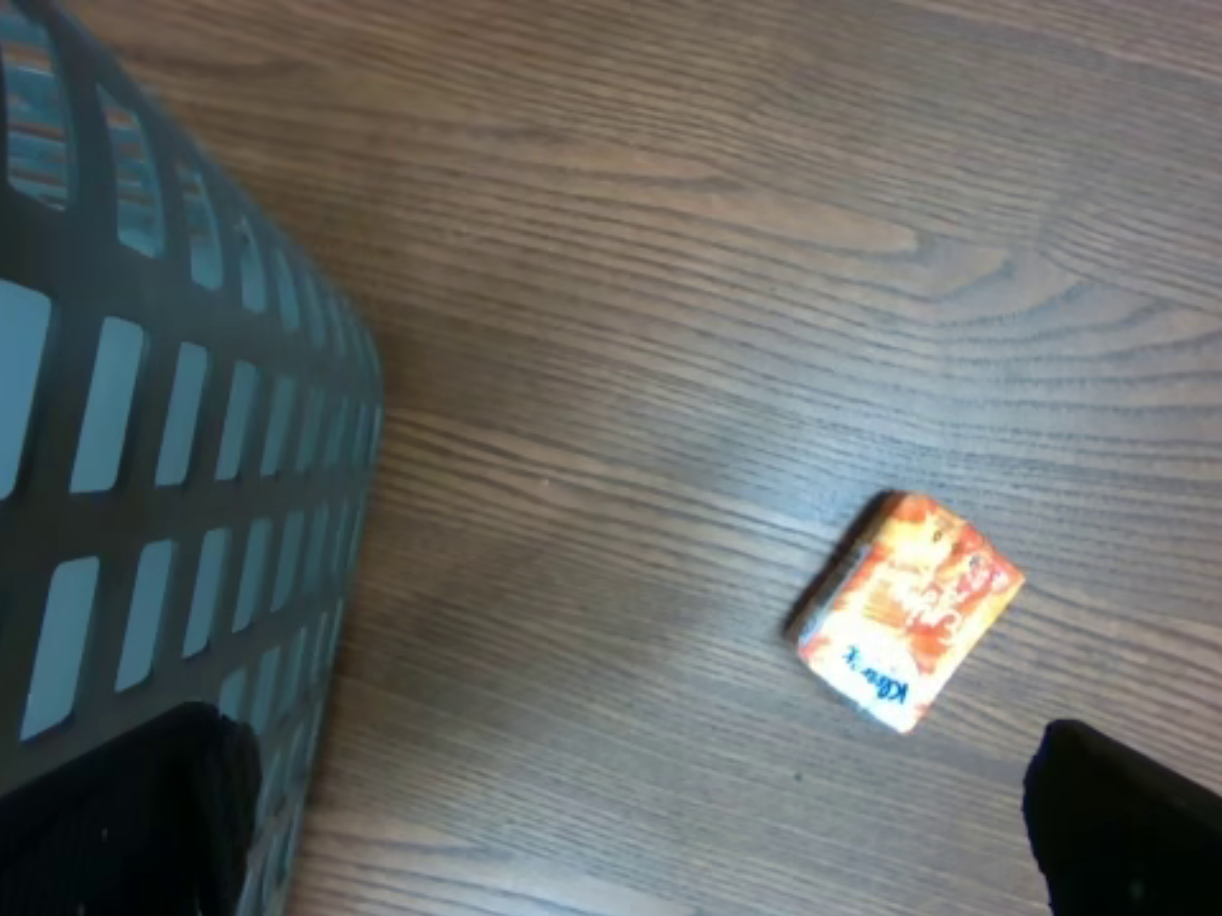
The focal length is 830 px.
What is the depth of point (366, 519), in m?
0.335
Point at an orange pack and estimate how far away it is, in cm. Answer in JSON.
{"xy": [912, 598], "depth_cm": 30.3}
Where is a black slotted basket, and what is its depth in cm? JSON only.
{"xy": [100, 373], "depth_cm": 12.0}
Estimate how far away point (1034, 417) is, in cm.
32.9
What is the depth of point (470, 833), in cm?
33.4
